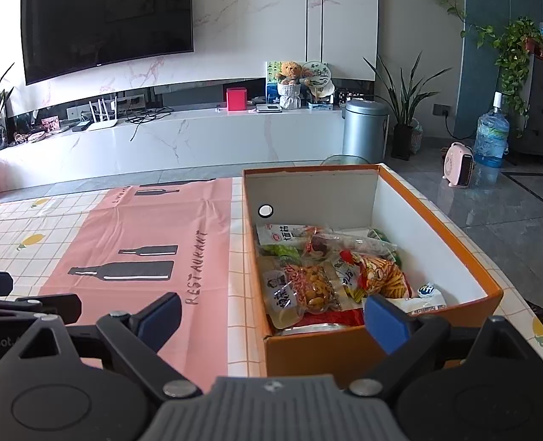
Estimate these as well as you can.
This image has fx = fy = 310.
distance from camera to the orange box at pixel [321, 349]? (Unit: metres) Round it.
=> 0.22 metres
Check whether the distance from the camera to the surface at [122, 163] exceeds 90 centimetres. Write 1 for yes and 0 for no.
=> 1
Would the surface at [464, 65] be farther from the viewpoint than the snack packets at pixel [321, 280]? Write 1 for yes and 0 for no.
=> 1
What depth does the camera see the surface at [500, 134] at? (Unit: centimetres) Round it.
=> 180 centimetres
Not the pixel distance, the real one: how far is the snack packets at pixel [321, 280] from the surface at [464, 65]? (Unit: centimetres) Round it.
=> 242 centimetres
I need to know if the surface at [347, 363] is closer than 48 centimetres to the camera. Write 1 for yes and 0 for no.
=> 1
